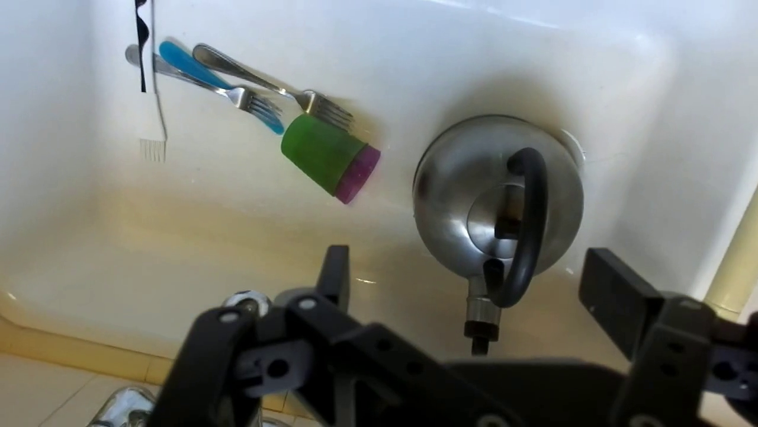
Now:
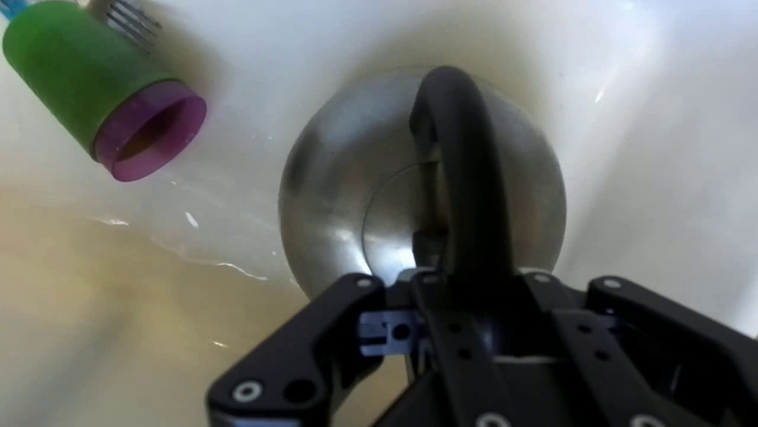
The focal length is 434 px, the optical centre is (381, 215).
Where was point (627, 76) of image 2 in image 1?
[651, 79]
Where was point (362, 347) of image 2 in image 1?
on the gripper
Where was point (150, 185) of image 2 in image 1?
[352, 202]
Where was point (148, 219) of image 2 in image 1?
[353, 222]
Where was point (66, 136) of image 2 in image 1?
[304, 183]
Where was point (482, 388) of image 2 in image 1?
on the gripper
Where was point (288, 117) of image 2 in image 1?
[426, 149]
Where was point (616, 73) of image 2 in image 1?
[643, 79]
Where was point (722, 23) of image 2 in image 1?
[708, 40]
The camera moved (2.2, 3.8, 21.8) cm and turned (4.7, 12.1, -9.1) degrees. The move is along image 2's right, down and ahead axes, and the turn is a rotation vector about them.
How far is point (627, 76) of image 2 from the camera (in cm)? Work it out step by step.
Same point in image 1: (651, 79)
Lens distortion: small
Without the rotation = (651, 79) rotated by (-4.7, -12.1, 9.1) degrees = (547, 161)
Shift in y = 161 − 76 = 85 px
Pixels from centre = 161 − 215 = -54 px
Depth = (focal length × move down − pixels from centre × move ahead) ÷ shift = (434 × 3.8 − (-54) × 21.8) ÷ 85 = (1649.2 − (-1177.2)) ÷ 85 = 2826.4 ÷ 85 = 33.3 cm
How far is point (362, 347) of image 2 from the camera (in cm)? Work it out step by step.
Same point in image 1: it moves with the camera, so can't triangulate
Depth ≈ 11.9 cm
